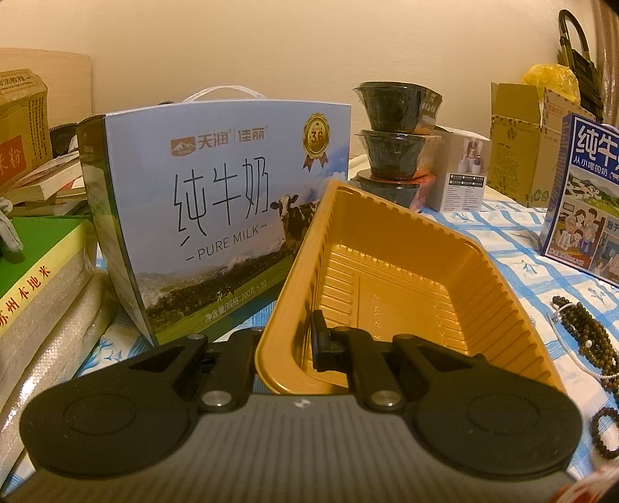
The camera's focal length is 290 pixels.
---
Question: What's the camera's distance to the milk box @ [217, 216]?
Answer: ~21.1 cm.

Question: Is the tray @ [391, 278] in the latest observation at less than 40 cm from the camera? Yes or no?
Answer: Yes.

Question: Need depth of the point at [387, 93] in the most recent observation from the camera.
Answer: ~41.6 cm.

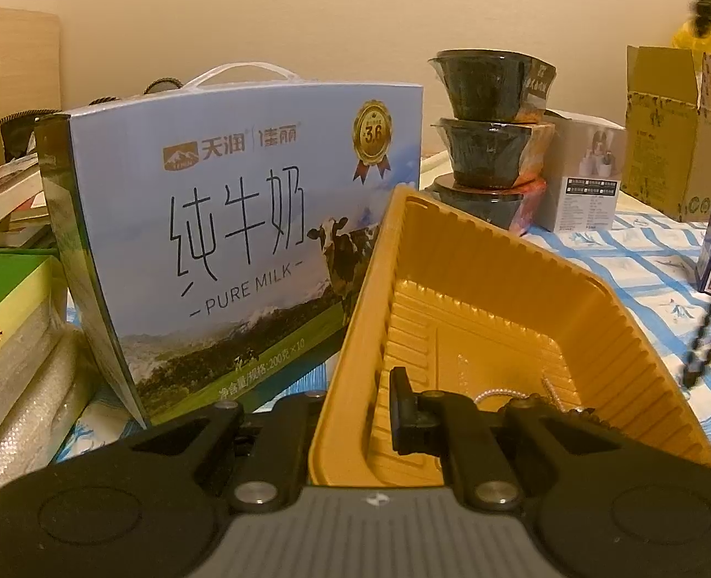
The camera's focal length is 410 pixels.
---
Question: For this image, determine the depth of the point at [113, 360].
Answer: ~19.6 cm.

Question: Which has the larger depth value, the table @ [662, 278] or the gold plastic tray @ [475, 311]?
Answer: The table.

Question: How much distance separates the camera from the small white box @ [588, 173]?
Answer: ~54.2 cm.

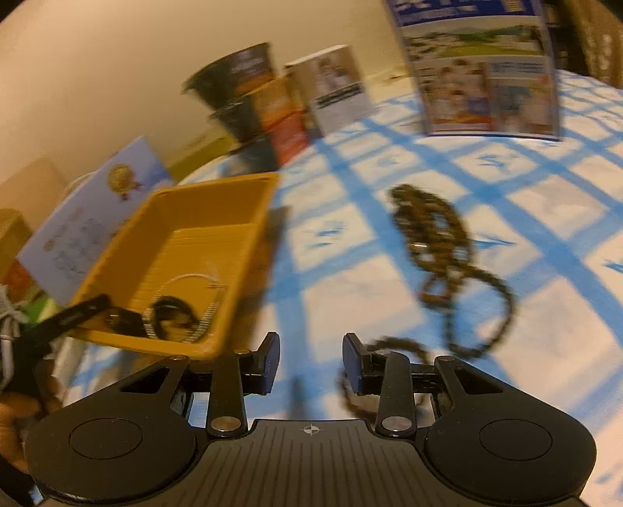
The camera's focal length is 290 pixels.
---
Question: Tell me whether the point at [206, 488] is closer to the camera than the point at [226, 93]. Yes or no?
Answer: Yes.

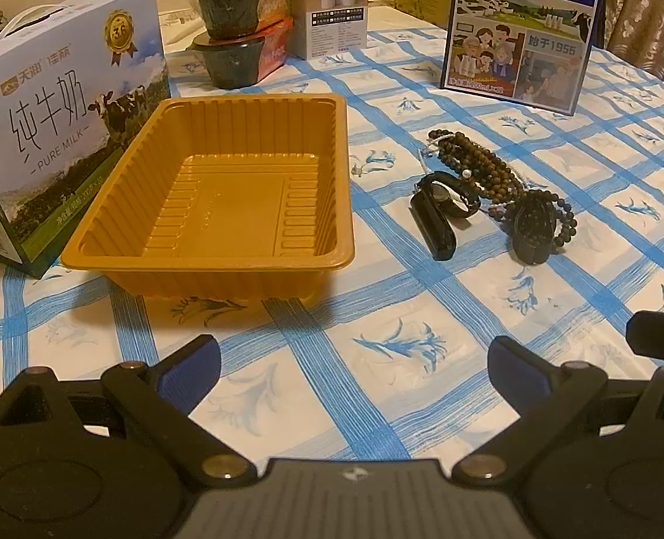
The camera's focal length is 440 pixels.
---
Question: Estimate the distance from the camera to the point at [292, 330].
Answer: ~31.7 cm.

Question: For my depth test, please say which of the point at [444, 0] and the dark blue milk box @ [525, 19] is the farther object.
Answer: The point at [444, 0].

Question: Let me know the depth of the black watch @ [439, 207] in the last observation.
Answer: ~40.0 cm.

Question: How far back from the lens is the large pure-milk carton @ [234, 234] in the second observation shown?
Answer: ~21.1 cm.

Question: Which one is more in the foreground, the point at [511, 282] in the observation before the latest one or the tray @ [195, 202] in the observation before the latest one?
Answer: The point at [511, 282] in the observation before the latest one.

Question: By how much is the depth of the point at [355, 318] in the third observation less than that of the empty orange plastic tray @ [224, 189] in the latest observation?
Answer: 21.6 cm.

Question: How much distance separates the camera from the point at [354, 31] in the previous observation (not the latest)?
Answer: ~88.7 cm.

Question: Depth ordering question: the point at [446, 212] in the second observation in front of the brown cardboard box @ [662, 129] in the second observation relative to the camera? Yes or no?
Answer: Yes.

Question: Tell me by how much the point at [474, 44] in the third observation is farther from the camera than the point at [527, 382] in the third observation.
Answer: ~12.6 cm.

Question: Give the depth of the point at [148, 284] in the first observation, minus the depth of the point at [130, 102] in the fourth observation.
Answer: -24.3 cm.

